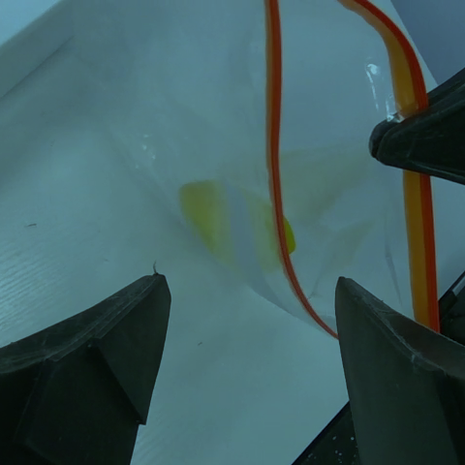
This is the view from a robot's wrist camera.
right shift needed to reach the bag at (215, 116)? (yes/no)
no
